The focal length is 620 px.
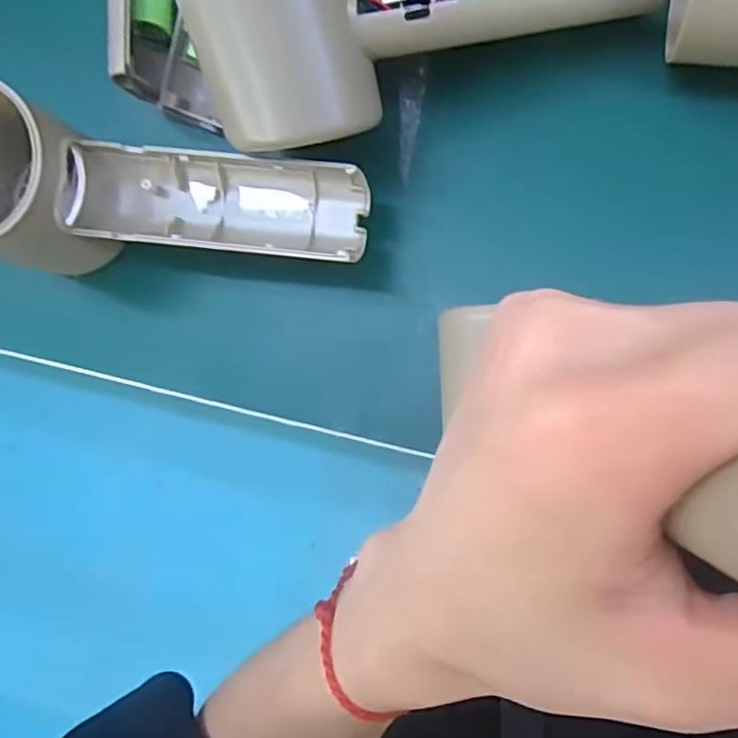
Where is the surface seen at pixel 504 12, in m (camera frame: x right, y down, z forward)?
(0.049, -0.120, 0.215)

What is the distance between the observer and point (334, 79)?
227 millimetres

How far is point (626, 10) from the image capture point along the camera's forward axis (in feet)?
0.699

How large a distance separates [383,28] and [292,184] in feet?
0.201

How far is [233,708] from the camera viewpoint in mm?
264

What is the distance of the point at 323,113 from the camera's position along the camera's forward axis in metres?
0.230

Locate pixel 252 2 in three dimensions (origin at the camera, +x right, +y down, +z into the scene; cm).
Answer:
(-3.1, -11.2, 21.3)

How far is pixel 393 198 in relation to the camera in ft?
0.844

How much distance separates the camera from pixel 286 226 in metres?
0.244

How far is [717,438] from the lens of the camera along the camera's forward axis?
0.077 m

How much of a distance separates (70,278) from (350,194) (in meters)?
0.136

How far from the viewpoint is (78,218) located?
0.854 ft

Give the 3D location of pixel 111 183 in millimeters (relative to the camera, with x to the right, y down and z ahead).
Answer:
(-91, -68, 267)

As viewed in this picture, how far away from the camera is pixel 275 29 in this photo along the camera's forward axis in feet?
0.711

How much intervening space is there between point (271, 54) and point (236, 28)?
0.038ft
